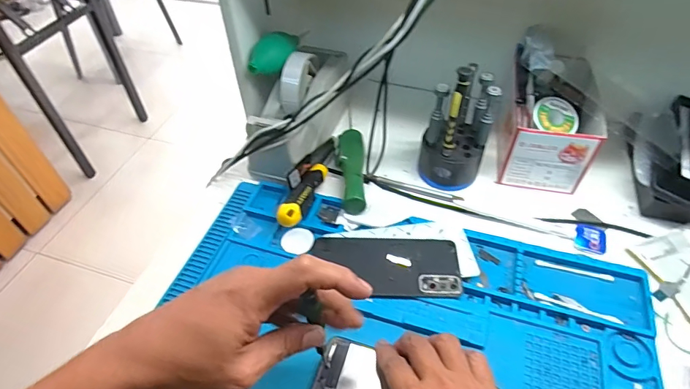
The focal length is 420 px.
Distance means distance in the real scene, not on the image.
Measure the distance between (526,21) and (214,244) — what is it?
503 mm

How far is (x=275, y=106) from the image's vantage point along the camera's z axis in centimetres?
55.3

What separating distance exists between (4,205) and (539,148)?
61.54 inches

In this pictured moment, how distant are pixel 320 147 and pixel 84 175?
141.5 cm

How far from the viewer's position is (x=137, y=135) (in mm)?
1763

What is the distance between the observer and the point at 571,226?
1.633 feet

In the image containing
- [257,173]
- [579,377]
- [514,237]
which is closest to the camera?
[579,377]

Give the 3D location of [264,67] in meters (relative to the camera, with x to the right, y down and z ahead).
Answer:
(-0.100, -0.158, 0.527)

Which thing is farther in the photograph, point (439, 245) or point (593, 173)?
point (593, 173)

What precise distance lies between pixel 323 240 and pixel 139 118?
1594mm

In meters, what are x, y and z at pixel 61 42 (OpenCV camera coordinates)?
(-1.254, -0.675, 1.867)

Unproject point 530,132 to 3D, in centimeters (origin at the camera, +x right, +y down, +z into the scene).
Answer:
(21.2, -7.1, 48.4)

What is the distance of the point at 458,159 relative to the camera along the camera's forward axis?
51.1cm

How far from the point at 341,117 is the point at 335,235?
23.2cm

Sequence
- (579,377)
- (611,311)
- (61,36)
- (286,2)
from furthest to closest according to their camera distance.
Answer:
(61,36) > (286,2) > (611,311) > (579,377)

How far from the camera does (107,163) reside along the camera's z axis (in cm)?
167.3

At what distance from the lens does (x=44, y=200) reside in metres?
1.466

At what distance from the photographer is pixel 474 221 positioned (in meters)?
0.497

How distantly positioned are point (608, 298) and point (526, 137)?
191mm

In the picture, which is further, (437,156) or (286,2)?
(286,2)

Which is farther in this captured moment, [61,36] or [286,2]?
[61,36]

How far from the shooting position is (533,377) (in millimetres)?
386

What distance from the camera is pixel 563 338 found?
1.341ft
